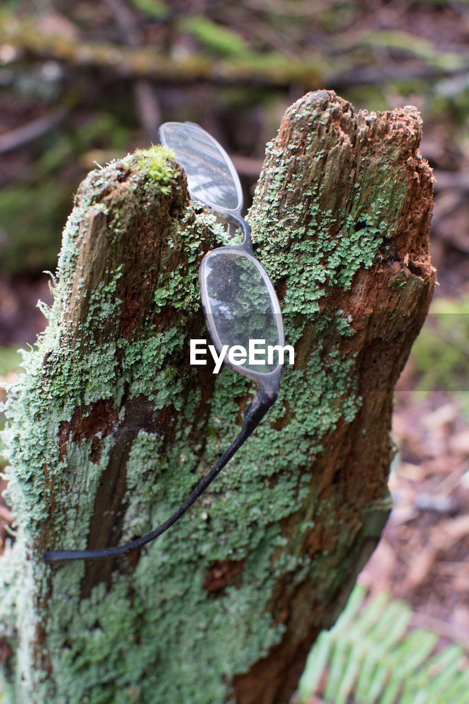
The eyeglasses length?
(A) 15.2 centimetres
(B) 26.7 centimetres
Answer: A
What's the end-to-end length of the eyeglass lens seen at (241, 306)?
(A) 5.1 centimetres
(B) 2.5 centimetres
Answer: A
